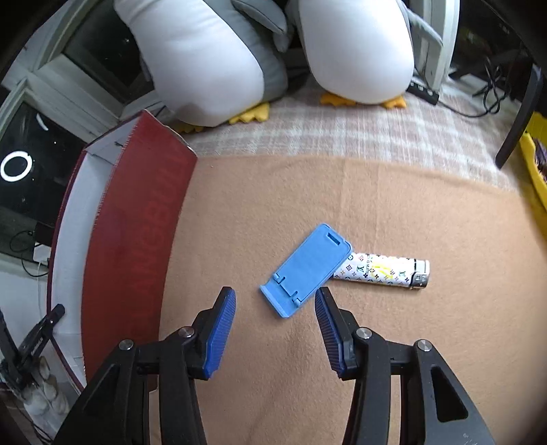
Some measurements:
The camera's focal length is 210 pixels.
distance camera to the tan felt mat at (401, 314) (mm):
142
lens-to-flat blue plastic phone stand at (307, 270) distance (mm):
165
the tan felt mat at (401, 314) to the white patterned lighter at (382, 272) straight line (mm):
42
